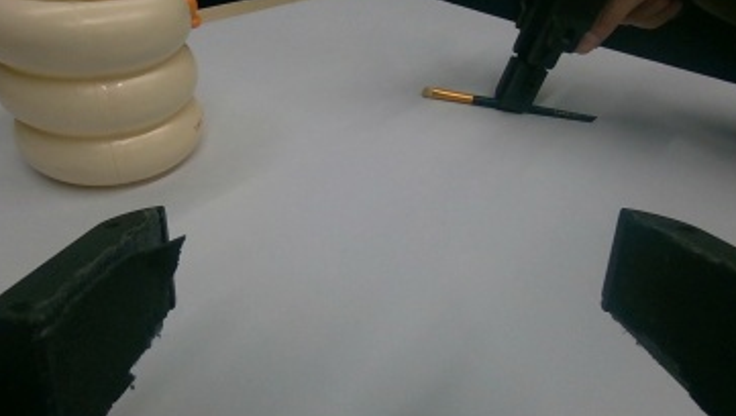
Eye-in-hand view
Please tell me the depth of pixel (659, 257) as seen from the camera.
Somewhere near 0.079 metres.
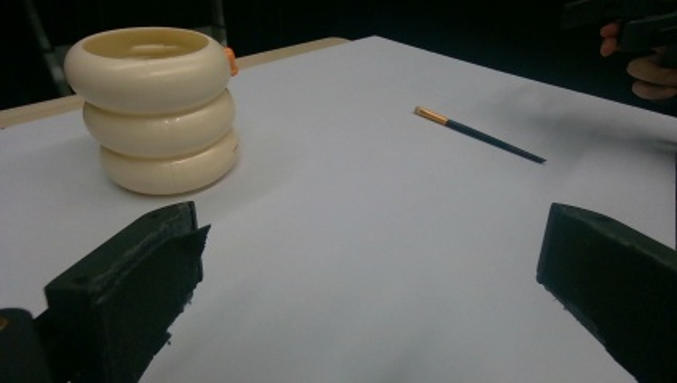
Please tell me the depth of pixel (104, 114) as seen from the camera.
Somewhere near 0.221 metres.
